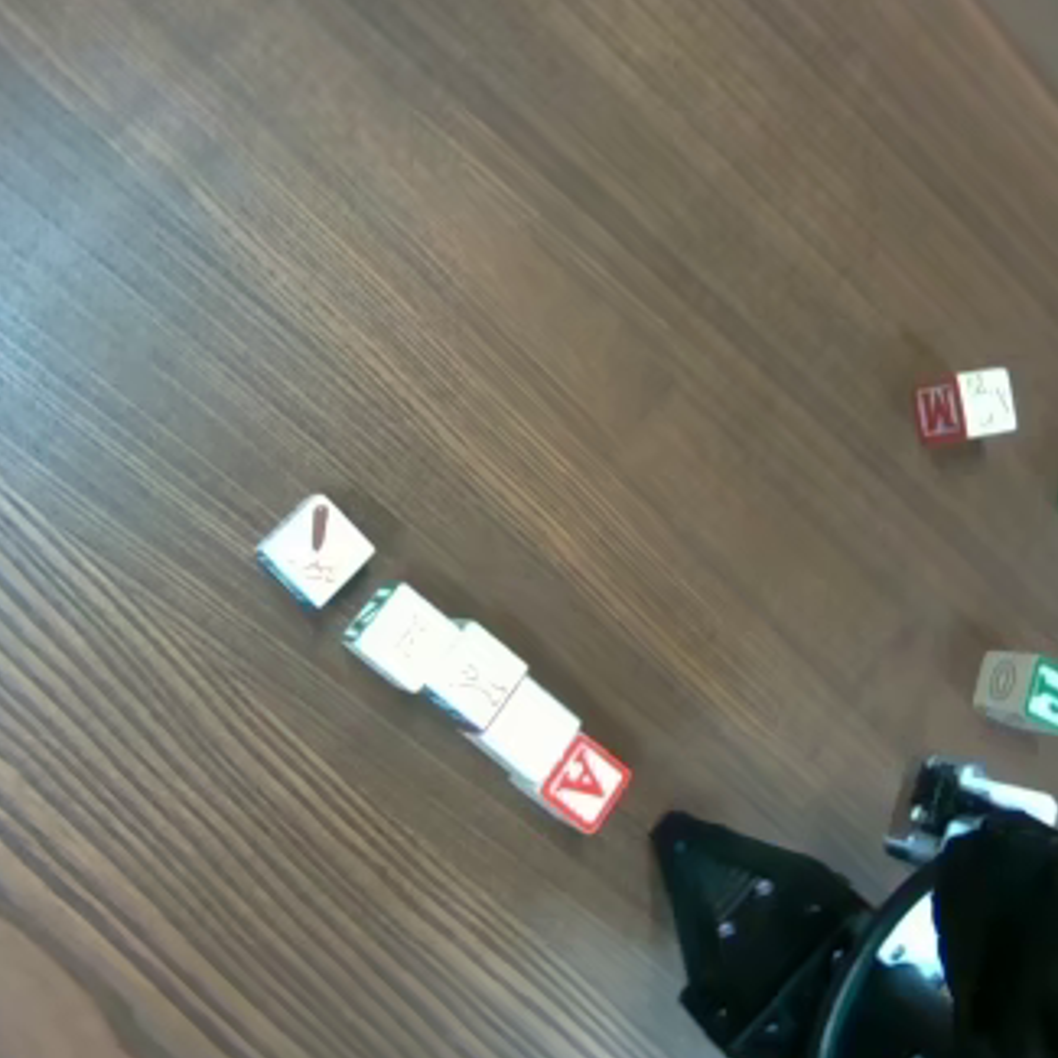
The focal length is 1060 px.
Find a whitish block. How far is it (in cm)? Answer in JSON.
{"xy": [317, 551], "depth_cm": 38.2}
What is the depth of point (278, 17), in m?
0.424
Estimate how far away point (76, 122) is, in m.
0.396
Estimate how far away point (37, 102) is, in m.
0.392
